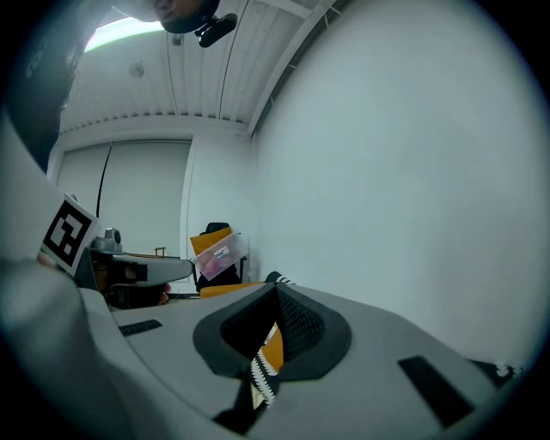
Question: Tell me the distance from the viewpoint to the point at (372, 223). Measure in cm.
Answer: 43.0 cm

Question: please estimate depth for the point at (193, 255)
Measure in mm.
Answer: 1627 mm

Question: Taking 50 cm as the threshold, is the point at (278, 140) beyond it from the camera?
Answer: yes

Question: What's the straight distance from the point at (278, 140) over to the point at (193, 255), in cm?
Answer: 183.9 cm

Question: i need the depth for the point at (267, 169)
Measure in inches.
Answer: 59.5 in

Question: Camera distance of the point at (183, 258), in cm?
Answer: 157.0 cm

